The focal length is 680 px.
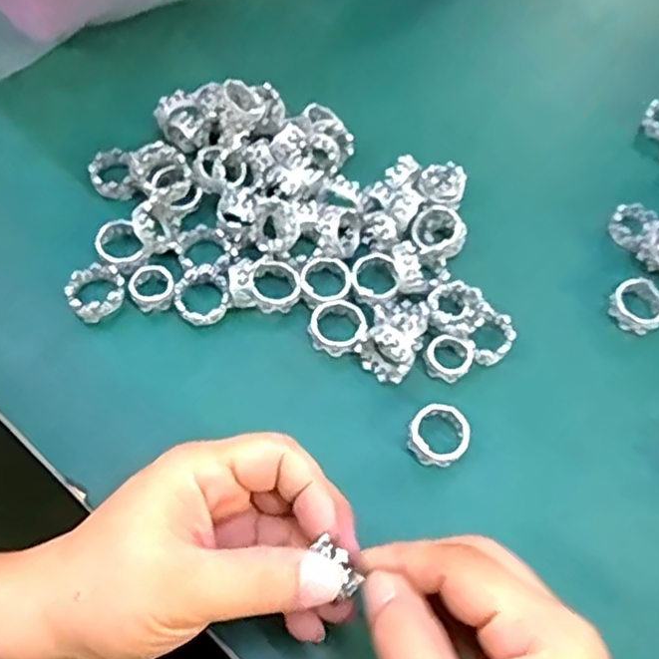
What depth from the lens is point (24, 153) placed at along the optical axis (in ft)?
1.277

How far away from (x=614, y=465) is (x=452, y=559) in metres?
0.144

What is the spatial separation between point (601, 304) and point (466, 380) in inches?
3.74

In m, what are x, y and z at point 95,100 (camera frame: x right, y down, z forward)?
(-0.139, -0.136, 0.400)

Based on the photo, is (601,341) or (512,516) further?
(601,341)

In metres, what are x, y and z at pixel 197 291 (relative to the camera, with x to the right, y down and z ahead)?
(-0.069, -0.020, 0.357)

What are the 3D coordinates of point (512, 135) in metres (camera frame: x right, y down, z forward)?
(0.122, -0.129, 0.449)

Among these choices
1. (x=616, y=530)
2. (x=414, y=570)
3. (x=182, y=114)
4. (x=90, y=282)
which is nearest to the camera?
(x=414, y=570)

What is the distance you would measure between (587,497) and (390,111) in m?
0.271

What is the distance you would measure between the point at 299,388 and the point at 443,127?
8.52 inches

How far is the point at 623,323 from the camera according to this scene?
36.2cm

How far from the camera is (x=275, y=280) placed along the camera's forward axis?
14.23 inches

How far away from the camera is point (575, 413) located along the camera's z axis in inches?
13.36

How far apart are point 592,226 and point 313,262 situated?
174mm

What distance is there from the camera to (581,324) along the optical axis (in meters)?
0.365

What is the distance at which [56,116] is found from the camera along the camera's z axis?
39.8cm

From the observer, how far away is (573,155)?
1.439ft

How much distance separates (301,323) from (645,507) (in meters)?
0.187

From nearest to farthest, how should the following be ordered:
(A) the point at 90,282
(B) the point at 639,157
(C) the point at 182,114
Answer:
(A) the point at 90,282 → (C) the point at 182,114 → (B) the point at 639,157

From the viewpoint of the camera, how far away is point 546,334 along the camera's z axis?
1.176 ft

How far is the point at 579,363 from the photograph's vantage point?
352 millimetres

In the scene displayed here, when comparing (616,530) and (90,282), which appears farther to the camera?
(90,282)

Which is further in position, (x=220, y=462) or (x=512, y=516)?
(x=512, y=516)
